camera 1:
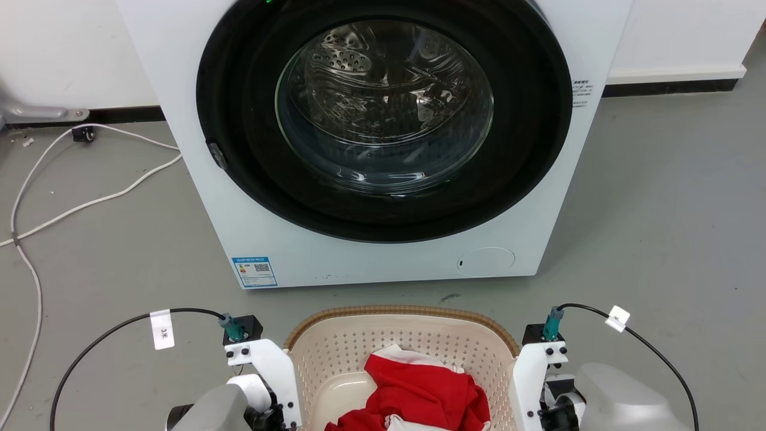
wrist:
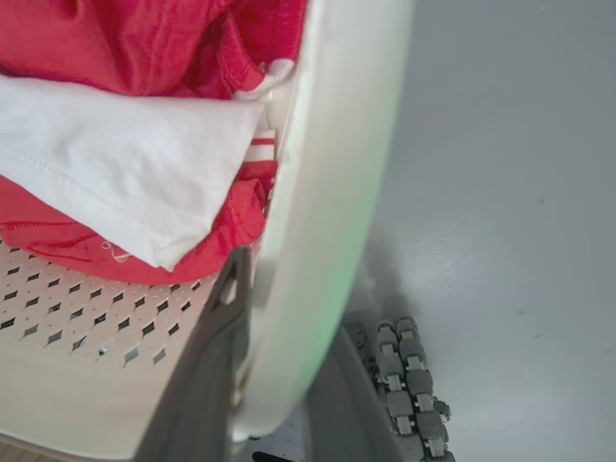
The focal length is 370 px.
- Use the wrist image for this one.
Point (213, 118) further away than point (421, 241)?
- no
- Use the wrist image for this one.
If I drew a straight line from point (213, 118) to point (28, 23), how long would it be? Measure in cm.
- approximately 8.9cm
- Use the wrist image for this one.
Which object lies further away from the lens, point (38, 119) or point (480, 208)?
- point (480, 208)
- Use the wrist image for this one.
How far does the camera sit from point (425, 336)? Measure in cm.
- approximately 44.0cm
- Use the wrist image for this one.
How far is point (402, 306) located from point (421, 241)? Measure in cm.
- approximately 7.8cm
